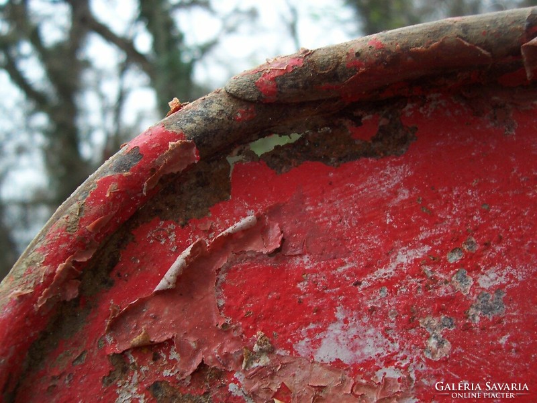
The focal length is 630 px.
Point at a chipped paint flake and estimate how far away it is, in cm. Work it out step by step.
Position in the image: (193, 301)
Edge pixels: (111, 352), (266, 217)
Span in the image = √((266 − 111)² + (352 − 217)²) = 206 px
Actual span ≈ 4.0 cm
Distance = focal length × actual span ÷ span in the image = 630 × 4.0 ÷ 206 = 12.2 cm
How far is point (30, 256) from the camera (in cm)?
12.1
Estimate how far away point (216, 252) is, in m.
0.13
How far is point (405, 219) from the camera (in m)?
0.13
